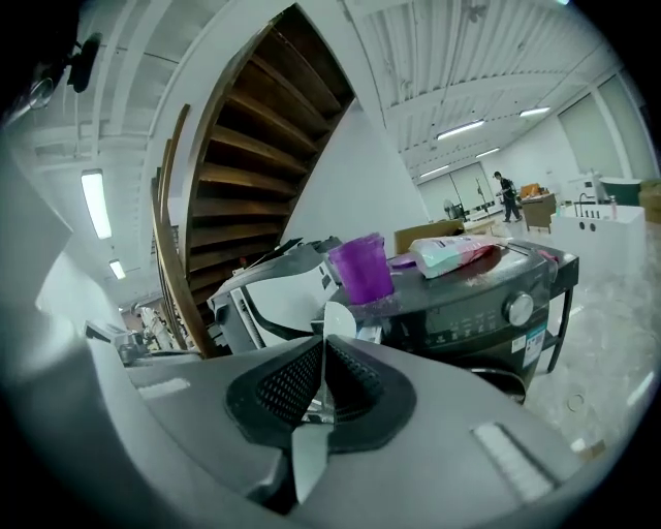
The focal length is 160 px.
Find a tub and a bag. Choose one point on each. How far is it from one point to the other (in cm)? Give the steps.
Tub: pixel (365, 266), depth ≈ 38.8 cm
Bag: pixel (454, 253), depth ≈ 32.7 cm
Gap across the image ≈ 22.4 cm
Depth gap = 38.8 - 32.7 = 6.1 cm
Straight-line distance = √(gap across the image² + depth gap²) = √(22.4² + 6.1²) = 23.2 cm
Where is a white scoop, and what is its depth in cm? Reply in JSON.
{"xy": [338, 322], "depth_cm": 12.0}
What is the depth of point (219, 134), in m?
0.733
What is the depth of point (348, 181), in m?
1.670
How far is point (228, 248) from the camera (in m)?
1.570
